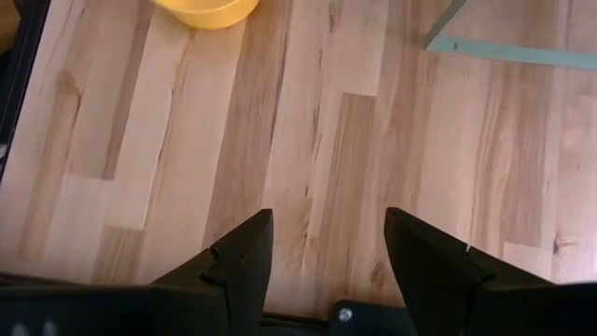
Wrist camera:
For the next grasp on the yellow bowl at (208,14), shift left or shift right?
left
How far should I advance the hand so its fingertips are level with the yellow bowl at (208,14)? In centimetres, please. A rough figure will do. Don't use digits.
eighteen centimetres
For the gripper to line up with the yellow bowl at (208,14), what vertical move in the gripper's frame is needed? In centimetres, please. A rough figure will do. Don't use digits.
up: nine centimetres
